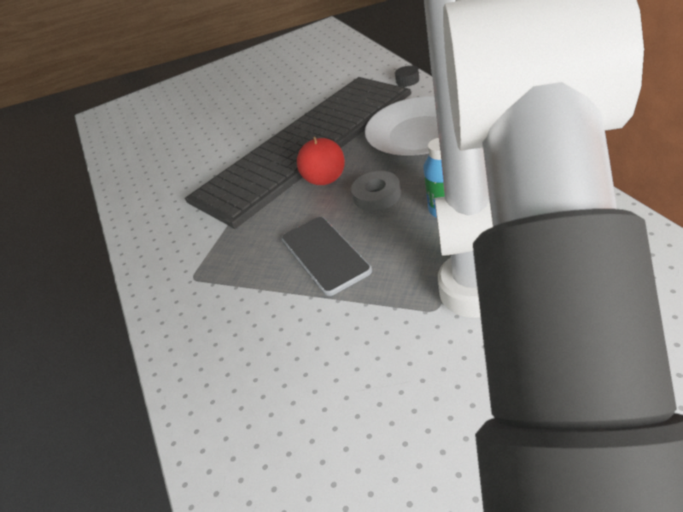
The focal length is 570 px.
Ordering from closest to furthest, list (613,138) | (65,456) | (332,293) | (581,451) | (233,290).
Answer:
(581,451)
(332,293)
(233,290)
(613,138)
(65,456)

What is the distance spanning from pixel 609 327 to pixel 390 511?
38.6 centimetres

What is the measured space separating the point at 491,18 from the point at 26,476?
176.6 centimetres

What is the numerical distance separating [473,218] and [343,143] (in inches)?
17.33

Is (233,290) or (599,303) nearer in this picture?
(599,303)

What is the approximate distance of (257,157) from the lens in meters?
0.966

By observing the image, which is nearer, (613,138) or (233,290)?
(233,290)

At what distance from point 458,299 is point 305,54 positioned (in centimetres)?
84.6

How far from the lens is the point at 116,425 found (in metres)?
1.623

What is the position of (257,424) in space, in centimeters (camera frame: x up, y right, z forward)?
(-17.9, -8.9, 60.5)

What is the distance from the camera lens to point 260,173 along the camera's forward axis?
3.043ft

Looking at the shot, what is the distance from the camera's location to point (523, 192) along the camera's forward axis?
8.40 inches

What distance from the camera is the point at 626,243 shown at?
197mm

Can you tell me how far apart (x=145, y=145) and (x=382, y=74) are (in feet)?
1.597

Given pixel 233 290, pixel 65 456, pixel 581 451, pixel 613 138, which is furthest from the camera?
pixel 65 456

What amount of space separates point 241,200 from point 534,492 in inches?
29.53

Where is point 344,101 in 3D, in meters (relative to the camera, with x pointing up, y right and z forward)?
(0.286, 0.006, 1.053)

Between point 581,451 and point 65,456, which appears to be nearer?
point 581,451

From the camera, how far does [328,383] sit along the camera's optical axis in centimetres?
62.6

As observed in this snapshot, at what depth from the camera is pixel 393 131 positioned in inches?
38.00

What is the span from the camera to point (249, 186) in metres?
0.907

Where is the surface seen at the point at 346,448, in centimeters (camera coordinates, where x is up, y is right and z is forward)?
(-19.1, 0.5, 56.5)

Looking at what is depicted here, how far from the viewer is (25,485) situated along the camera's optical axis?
5.048 ft
